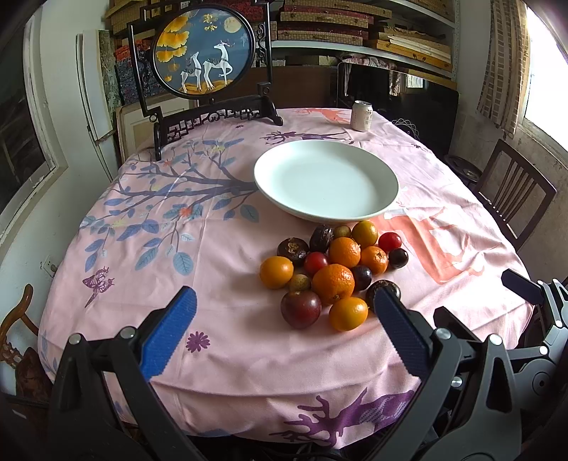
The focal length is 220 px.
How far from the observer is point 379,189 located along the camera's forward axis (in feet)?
1.19

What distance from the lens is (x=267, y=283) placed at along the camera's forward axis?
233 mm

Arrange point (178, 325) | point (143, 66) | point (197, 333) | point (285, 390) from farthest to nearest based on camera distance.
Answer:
point (143, 66) → point (197, 333) → point (285, 390) → point (178, 325)

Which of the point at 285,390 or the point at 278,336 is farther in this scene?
the point at 278,336

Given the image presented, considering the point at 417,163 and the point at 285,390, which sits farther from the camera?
the point at 417,163

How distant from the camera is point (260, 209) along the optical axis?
34.3cm

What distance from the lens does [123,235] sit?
30.2 cm

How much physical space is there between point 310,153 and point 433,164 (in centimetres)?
32.9

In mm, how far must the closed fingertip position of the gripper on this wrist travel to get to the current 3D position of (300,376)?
96

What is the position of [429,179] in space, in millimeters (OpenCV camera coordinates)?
(326, -103, 405)

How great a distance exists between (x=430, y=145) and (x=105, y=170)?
2341 mm

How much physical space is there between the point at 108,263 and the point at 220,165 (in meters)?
0.30

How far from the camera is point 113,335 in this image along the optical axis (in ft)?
0.59

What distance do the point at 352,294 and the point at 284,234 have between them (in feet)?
0.41

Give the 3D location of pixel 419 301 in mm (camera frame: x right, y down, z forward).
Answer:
(159, 91, 209)

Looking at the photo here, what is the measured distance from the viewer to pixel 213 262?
269 mm

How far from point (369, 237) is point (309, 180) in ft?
0.55

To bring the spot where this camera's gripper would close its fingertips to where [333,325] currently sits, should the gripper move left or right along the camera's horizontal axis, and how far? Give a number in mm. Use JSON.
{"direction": "right", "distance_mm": 49}

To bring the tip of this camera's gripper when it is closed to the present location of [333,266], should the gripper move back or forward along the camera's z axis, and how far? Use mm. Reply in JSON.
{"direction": "forward", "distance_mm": 91}

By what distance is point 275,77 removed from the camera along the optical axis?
1085 millimetres

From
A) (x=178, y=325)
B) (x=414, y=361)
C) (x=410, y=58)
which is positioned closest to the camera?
(x=414, y=361)

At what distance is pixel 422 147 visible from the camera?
1.697ft

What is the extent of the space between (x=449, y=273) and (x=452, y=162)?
1.34m

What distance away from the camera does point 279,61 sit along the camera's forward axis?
1.08m

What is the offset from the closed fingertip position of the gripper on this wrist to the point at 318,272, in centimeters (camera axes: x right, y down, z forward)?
(3.7, 1.4, 9.1)

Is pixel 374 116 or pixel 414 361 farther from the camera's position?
pixel 374 116

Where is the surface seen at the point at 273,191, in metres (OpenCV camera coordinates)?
(-0.017, -0.055, 0.356)
